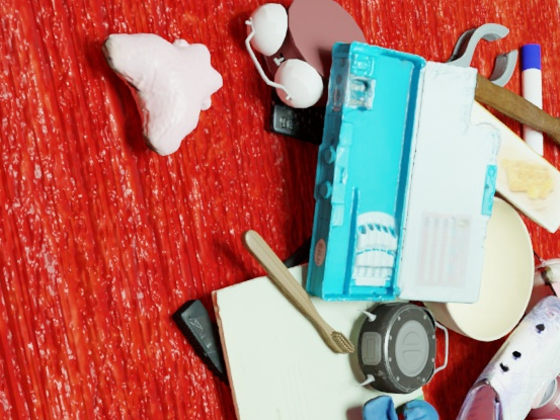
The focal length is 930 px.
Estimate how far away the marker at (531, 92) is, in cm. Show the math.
Edge pixels: (532, 43), (536, 152)
Real size across the line of sight ≈ 13.4 cm
Apparent size = √((536 − 532)² + (152 − 43)²) = 109 px
Distance = focal length × real size ÷ apparent size = 930 × 13.4 ÷ 109 = 114.3 cm
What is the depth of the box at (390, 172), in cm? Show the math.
Edge pixels: (405, 53), (406, 301)
Real size across the line of sight ≈ 23.3 cm
Apparent size = √((406 − 405)² + (301 − 53)²) = 248 px
Distance = focal length × real size ÷ apparent size = 930 × 23.3 ÷ 248 = 87.4 cm
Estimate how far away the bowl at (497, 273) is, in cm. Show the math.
Edge pixels: (519, 215), (444, 326)
Real size across the line of sight ≈ 14.4 cm
Apparent size = √((519 − 444)² + (326 − 215)²) = 134 px
Distance = focal length × real size ÷ apparent size = 930 × 14.4 ÷ 134 = 99.9 cm
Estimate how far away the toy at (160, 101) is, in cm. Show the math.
Edge pixels: (113, 34), (171, 153)
Real size across the line of sight ≈ 10.8 cm
Apparent size = √((171 − 113)² + (153 − 34)²) = 132 px
Distance = focal length × real size ÷ apparent size = 930 × 10.8 ÷ 132 = 76.1 cm
